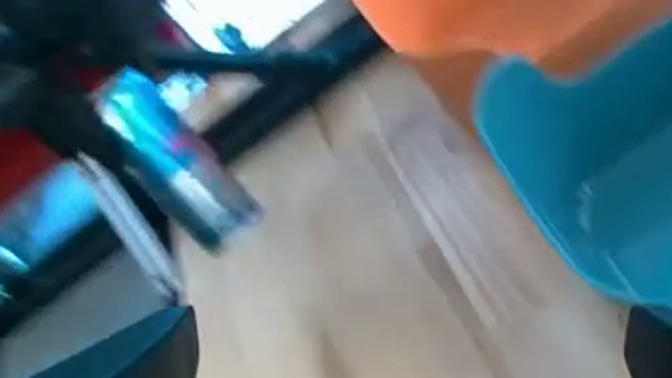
the depth at the spot at 468,110?
=> About 44.7 centimetres from the camera.
Along the viewing direction, how far away is the spot at 241,6?
=> Close to 242.4 centimetres.
Note to self: check how much farther the spot at 144,233 is from the camera than the spot at 438,315.
=> by 19.8 centimetres
Please determine how far apart the spot at 241,6 and the spot at 438,315 are.
=> ~217.5 centimetres
What distance is there between the spot at 400,231 and the spot at 144,233?
=> 26.9 centimetres or so.
How much distance separates the camera from the spot at 74,18?
=> Roughly 40.1 centimetres.
What distance is the spot at 171,154 from the camera at?
=> Roughly 43.5 centimetres from the viewpoint.
